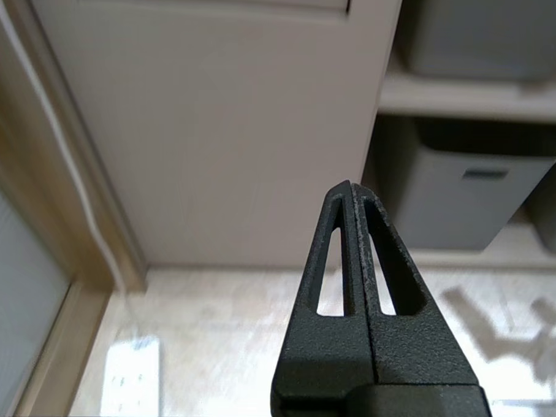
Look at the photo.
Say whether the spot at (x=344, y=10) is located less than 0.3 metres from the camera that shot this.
no
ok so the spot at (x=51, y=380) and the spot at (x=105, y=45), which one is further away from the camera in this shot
spot at (x=51, y=380)
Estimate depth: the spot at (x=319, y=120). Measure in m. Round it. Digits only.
0.58
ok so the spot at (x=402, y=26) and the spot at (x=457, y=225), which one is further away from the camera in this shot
spot at (x=457, y=225)
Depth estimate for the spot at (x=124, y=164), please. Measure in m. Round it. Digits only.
0.66
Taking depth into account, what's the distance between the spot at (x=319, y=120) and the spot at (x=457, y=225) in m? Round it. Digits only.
0.42
